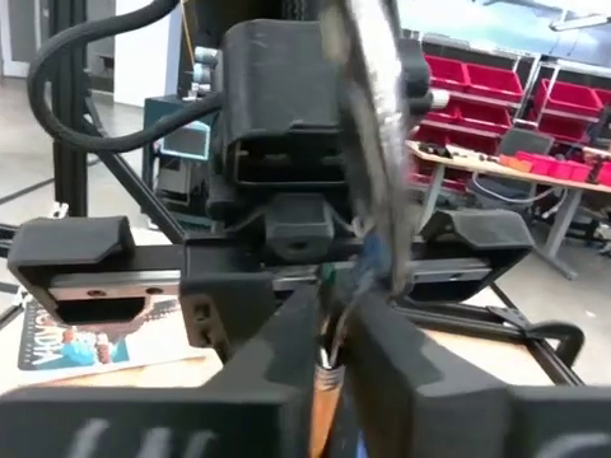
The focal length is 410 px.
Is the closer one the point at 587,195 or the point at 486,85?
the point at 587,195

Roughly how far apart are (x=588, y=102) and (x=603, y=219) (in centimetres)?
127.8

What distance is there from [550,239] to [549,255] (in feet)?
0.40

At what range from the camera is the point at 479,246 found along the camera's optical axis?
0.16m

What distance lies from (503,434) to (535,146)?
3736 mm

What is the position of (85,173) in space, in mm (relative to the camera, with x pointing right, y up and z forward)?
(-314, 79, 572)

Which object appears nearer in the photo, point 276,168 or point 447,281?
point 276,168

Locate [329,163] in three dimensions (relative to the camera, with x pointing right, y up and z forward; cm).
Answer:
(0.8, 2.3, 14.3)

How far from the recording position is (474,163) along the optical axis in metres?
3.00

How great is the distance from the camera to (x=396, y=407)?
0.07 metres

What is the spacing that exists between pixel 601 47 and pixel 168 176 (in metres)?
4.44

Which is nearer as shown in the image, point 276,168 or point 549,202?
point 276,168

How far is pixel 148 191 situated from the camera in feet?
1.88

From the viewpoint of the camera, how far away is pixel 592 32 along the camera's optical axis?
424.6 centimetres

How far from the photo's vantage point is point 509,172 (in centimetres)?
294.7

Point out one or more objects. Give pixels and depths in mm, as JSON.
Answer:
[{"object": "silver bowl", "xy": [369, 115], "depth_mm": 78}]

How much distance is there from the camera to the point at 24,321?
0.46 meters

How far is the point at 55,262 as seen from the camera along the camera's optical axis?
134mm
